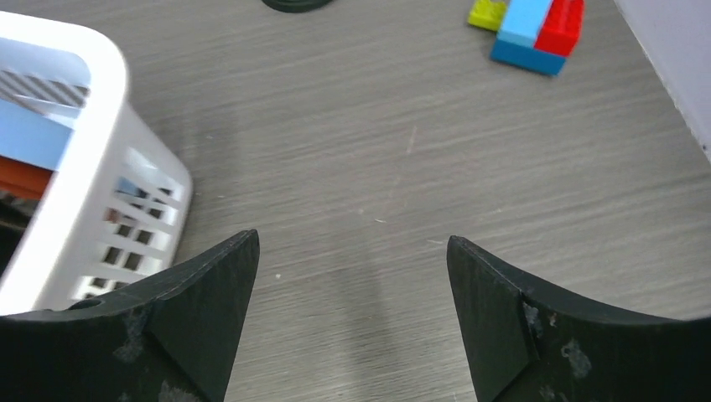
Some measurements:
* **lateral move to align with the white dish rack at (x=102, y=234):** Left 13.9 centimeters.
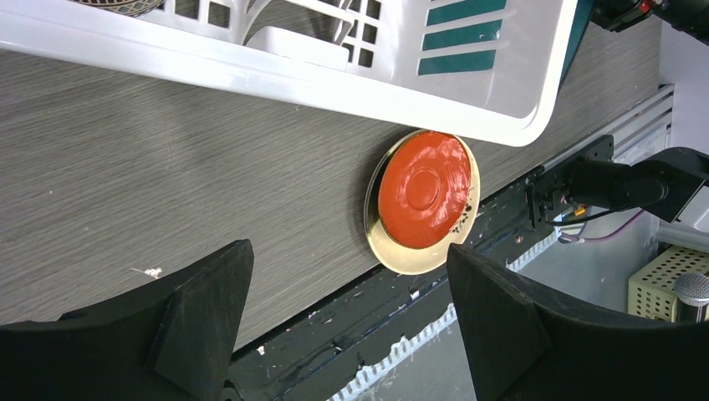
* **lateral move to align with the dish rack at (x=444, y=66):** Right 7.4 centimeters.
